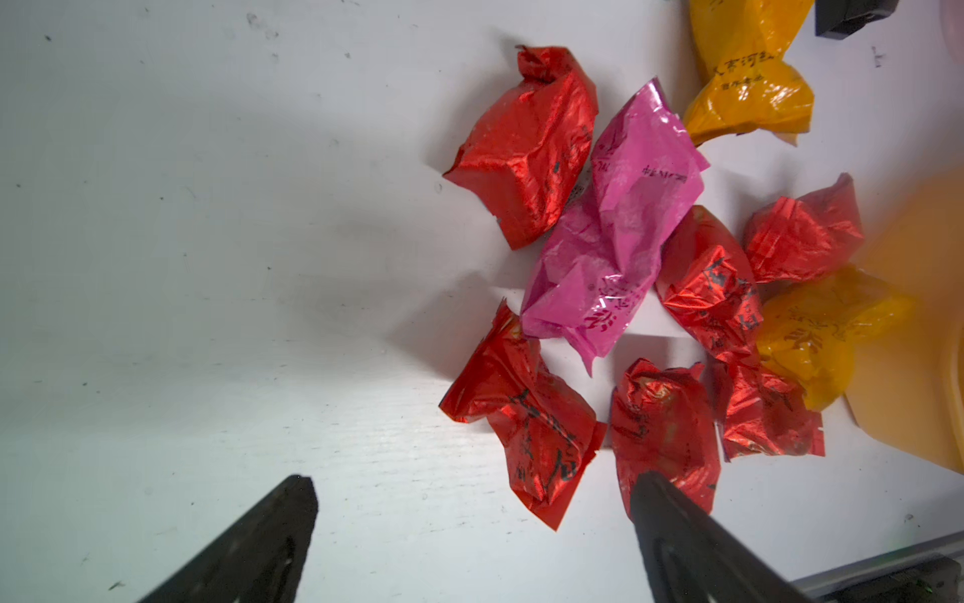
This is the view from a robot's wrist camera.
Q: Does the direction the gripper faces take it within 50mm of the red packet at (664, 436)? True or false?
A: False
Q: need to line the fingers up with the red tea bag at (801, 237), which way, left or right? Tell me briefly.
A: Right, I think.
Q: After a 120mm push forward along its pointing axis, is the end effector still shy of the red packet at (664, 436)? True or false?
A: False
Q: Depth estimate for the red tea bag at (801, 237), please. I need it in millimetres. Answer in a sentence.
A: The camera is 195mm from the red tea bag at (801, 237).
